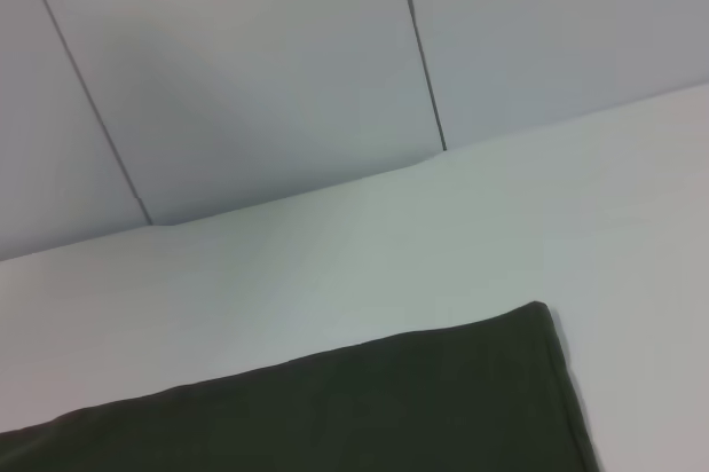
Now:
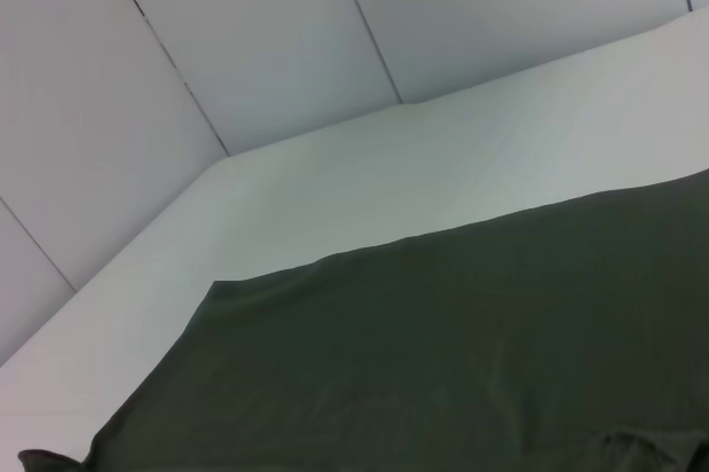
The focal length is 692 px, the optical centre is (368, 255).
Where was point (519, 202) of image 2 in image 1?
[311, 343]
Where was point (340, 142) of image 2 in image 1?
[74, 267]
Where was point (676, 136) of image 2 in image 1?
[464, 273]
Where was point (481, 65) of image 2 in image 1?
[244, 189]
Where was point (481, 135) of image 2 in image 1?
[253, 264]
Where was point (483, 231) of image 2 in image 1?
[274, 381]
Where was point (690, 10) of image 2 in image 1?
[444, 149]
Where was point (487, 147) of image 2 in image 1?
[262, 278]
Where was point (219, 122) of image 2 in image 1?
out of view
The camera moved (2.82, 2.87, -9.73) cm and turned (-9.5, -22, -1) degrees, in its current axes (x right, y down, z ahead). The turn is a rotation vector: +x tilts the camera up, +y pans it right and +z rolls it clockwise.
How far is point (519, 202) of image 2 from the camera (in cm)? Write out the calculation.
Match in image 1: (311, 343)
Lens distortion: small
Corrected for the turn = (311, 343) rotated by (9.5, 22, 1) degrees = (583, 229)
Parallax in x = 583 − 519 = 64 px
Pixels from centre = 583 − 368 = 215 px
Depth = (focal length × move right − pixels from centre × move ahead) ÷ parallax = (692 × 2.82 − 215 × (-9.73)) ÷ 64 = (1951.44 − (-2091.95)) ÷ 64 = 4043.39 ÷ 64 = 63.2 cm
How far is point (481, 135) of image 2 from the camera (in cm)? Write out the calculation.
Match in image 1: (253, 264)
Lens distortion: small
Corrected for the turn = (253, 264) rotated by (9.5, 22, 1) degrees = (524, 147)
Parallax in x = 524 − 481 = 43 px
Pixels from centre = 524 − 368 = 156 px
Depth = (focal length × move right − pixels from centre × move ahead) ÷ parallax = (692 × 2.82 − 156 × (-9.73)) ÷ 43 = (1951.44 − (-1517.88)) ÷ 43 = 3469.32 ÷ 43 = 80.7 cm
